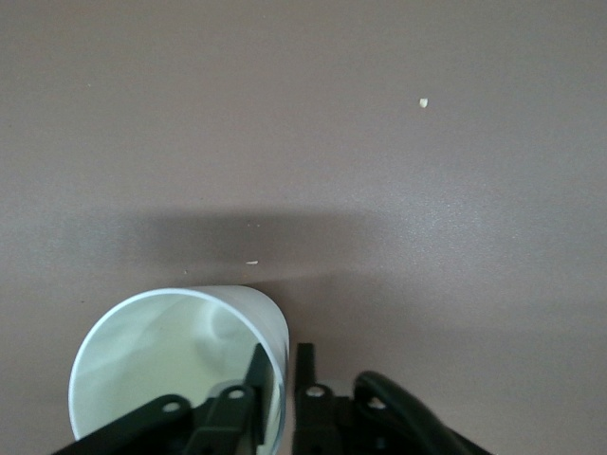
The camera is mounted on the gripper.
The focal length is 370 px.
- Which sits in front relative to the camera, point column 129, row 391 or point column 164, row 118? Tell me briefly.
- Point column 129, row 391.
- How far does the camera sit from point column 472, row 212? Tell me briefly.
- Close to 19.4 cm.
- Can you tell if point column 28, row 427 is more than 13 cm away from the camera? Write 1 for yes and 0 for no.
- 1
- How much distance separates the camera from point column 371, row 26? Tell me briefly.
- Estimated at 20.1 cm.
- Need depth of point column 119, row 269 from the camera. Tell me briefly.
- Close to 21.0 cm.
